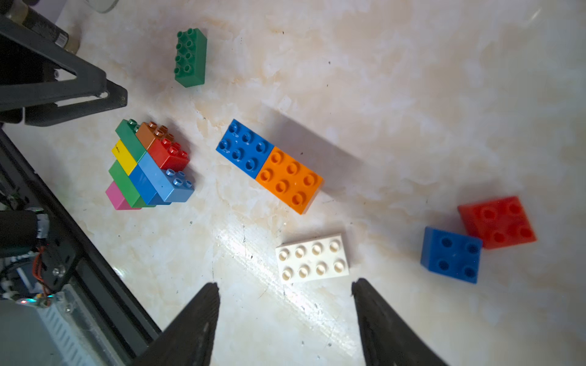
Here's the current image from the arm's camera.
How far left or right of the fingertips is the red square brick at 497,221? Use mm.
right 163
How far apart are the jaw tips and the blue square brick at 452,253? Use mm. Digits only.
149
For alignment with the white oblong brick at 312,258, would you move the gripper left or right?
right
What's the depth of the red square brick at 497,221 in this frame? Use mm. Digits only.
159
